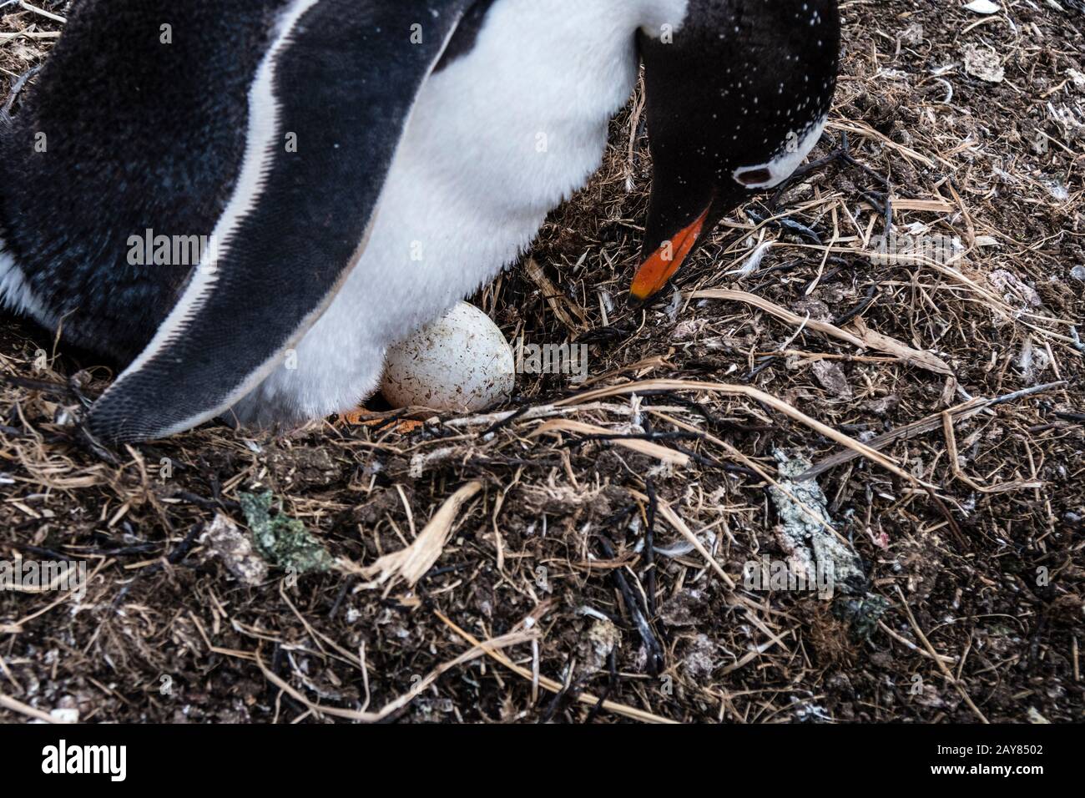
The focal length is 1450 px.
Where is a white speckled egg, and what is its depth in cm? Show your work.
Pixel: (451, 365)
Edges: (381, 382), (511, 351)
Size in pixels = sqrt((511 - 381)^2 + (382 - 351)^2) = 134 px
Physical size ≈ 6.3 cm
Distance = focal length * physical size / size in pixels = 1450 * 6.3 / 134 = 68.2 cm
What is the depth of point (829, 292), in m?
0.69
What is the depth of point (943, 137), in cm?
77.4
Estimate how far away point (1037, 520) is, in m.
0.62
